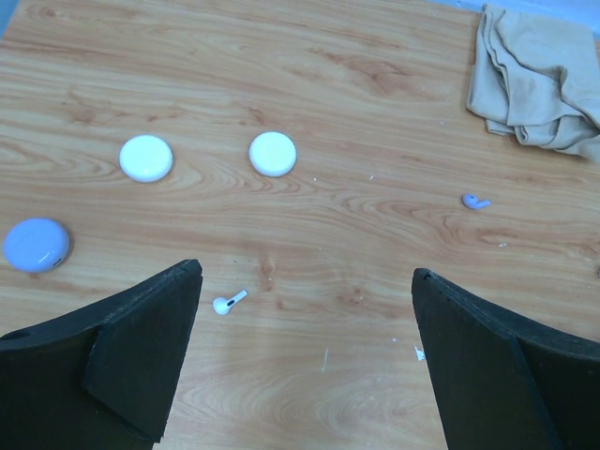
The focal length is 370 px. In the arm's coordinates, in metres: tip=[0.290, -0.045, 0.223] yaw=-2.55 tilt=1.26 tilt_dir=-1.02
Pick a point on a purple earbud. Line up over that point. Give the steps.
Purple earbud: at (472, 202)
Going straight down, the gripper lands at: (272, 330)
Error right in the image ≈ 0.214 m
Error up in the image ≈ 0.147 m
Image right, in the arm's axes = (cos(yaw), sin(yaw)) = (cos(-2.55), sin(-2.55)) = (-0.830, -0.558)
Image up, in the arm's axes = (-sin(yaw), cos(yaw)) = (0.558, -0.830)
Move = error right * image right + error up * image up = 0.214 * (-0.830, -0.558) + 0.147 * (0.558, -0.830) = (-0.096, -0.241) m
Goal = tip + move = (0.290, -0.045) + (-0.096, -0.241) = (0.194, -0.286) m
Length of the move = sqrt((-0.096)^2 + (-0.241)^2) = 0.259 m
Already lined up (within 0.02 m)? 0.259 >= 0.02, so no
